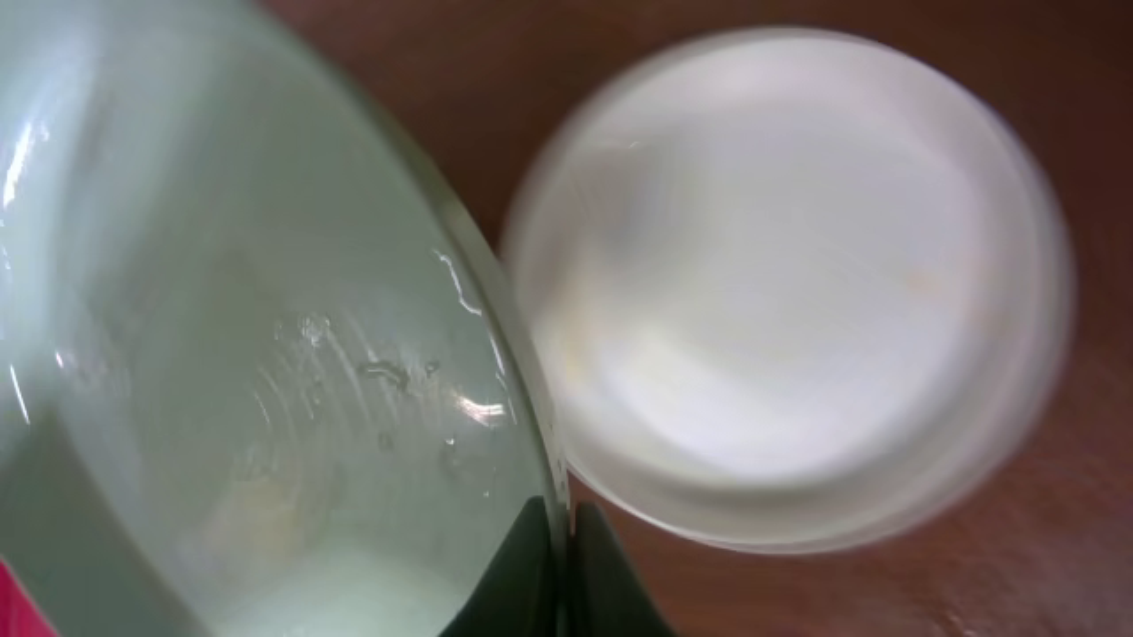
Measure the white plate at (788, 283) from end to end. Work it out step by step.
Actual span ≈ 19.7 cm
Edge pixels: (719, 36), (879, 539)
Span in pixels = √((879 − 719)² + (539 − 36)²) = 528 px
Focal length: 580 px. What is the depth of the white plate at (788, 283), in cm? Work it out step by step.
Distance from the camera = focal length × actual span / span in pixels = 580 × 19.7 / 528 = 21.6 cm
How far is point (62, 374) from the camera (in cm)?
14.2
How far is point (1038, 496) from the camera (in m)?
0.181
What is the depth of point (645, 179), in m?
0.246
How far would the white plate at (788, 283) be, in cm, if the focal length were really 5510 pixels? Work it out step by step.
Distance from the camera = focal length × actual span / span in pixels = 5510 × 19.7 / 528 = 205.6 cm
